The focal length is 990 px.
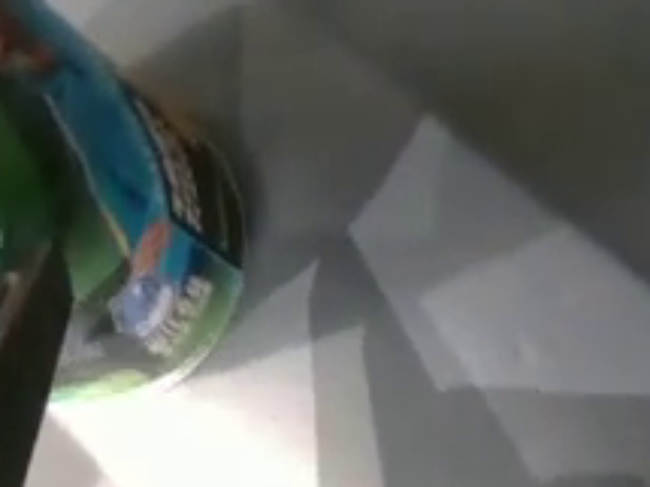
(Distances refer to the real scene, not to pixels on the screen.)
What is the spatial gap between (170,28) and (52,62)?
0.339 feet

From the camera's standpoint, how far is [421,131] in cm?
23.4

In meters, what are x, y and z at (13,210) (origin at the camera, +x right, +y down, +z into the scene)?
(-0.042, -0.004, 0.137)

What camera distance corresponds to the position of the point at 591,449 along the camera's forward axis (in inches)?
8.11

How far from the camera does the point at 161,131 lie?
19.4 centimetres

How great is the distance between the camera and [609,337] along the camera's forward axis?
21.2 cm

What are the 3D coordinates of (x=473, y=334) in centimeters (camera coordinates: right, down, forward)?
(3.3, 2.0, 21.8)

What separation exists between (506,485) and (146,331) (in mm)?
82

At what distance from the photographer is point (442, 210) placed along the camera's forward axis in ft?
0.747

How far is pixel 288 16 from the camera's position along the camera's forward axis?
0.812 ft

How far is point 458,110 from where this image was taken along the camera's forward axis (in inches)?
9.19

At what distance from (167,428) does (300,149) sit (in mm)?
72

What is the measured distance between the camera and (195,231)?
19.8cm

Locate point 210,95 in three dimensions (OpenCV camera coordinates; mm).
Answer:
(-28, -36, 246)

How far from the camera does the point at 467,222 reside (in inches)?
8.88
